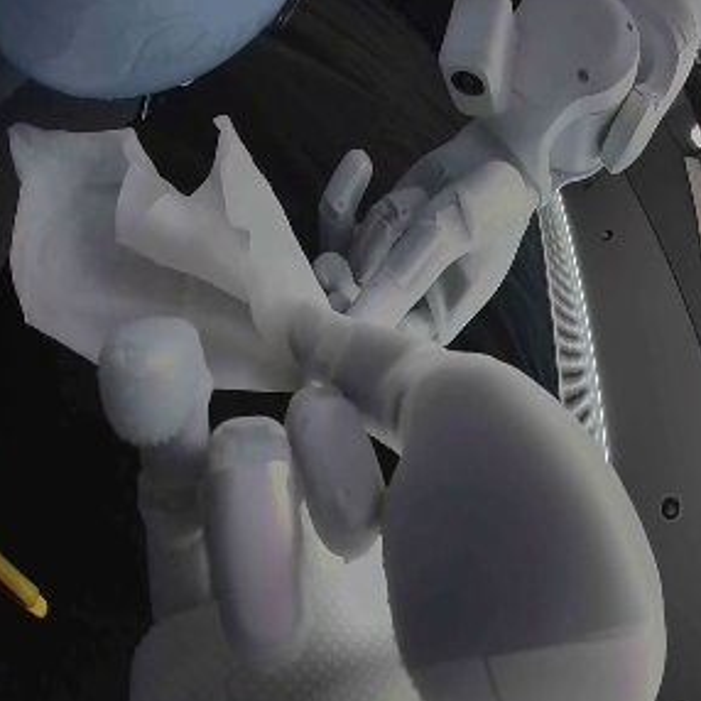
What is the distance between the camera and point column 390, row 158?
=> The camera is 1.19 m from point column 390, row 158.
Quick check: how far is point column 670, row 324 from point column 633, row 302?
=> Looks like 0.25 m.
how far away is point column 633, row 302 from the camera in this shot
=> Around 1.33 m.
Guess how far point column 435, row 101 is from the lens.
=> 1.67 m.
